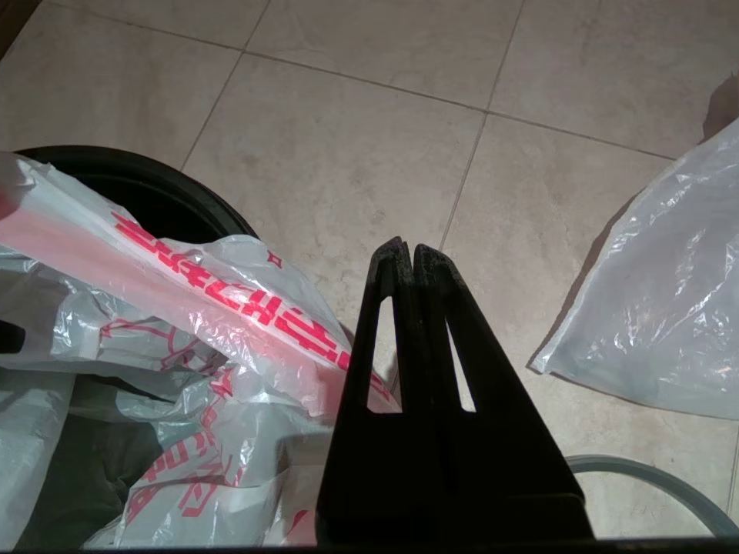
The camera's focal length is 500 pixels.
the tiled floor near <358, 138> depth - 55.6 cm
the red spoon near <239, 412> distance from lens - Not in this picture
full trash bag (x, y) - <727, 292>
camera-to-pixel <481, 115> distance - 55.2 cm
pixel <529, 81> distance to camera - 56.0 cm
